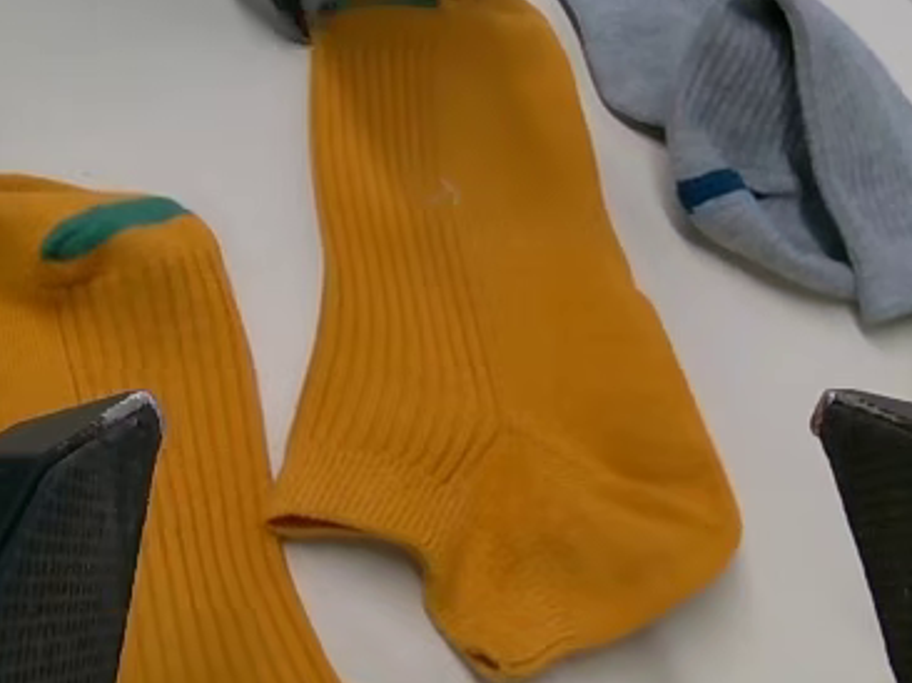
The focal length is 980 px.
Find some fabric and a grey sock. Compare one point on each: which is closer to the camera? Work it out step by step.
Fabric: pixel (502, 427), depth ≈ 21.4 cm
Grey sock: pixel (811, 173), depth ≈ 26.7 cm
Depths: 21.4 < 26.7
Closer: fabric
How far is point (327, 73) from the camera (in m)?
0.267
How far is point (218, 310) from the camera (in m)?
0.210
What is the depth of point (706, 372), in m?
0.235
